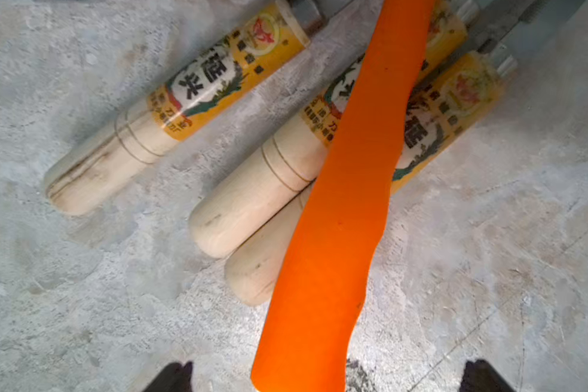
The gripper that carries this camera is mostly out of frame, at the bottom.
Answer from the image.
the yellow-orange label near (x=245, y=57) lateral displacement from the jaws: 2.9cm to the left
fingertips → the orange handle near (x=321, y=286): 3.8cm
remaining gripper advance to the yellow-orange label near (x=245, y=57): 8.9cm
